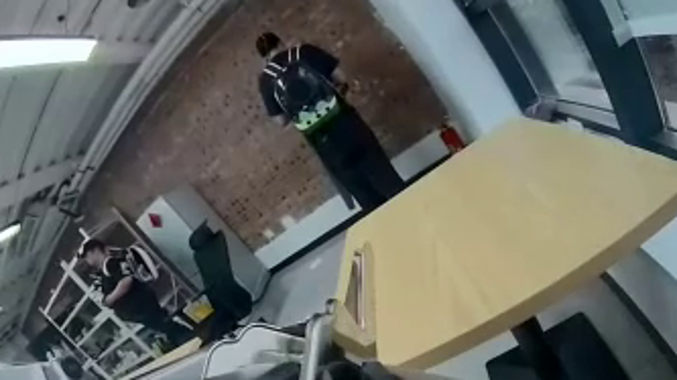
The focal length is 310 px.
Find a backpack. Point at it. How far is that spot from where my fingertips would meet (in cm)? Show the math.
Where the fingertips would meet: pixel (313, 353), depth ≈ 10.7 cm
Backpack: pixel (310, 100), depth ≈ 181.6 cm
Ahead = object depth - fingertip depth = 181.6 - 10.7 = 170.9 cm
Right of the fingertips ≈ -12.8 cm
Down from the fingertips ≈ -71.9 cm
Total distance = √(ahead² + right² + down²) = √(170.9² + (-12.8)² + (-71.9)²) = 185.9 cm
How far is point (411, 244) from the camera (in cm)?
63.2
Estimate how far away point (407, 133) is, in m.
2.856
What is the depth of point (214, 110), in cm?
303.6
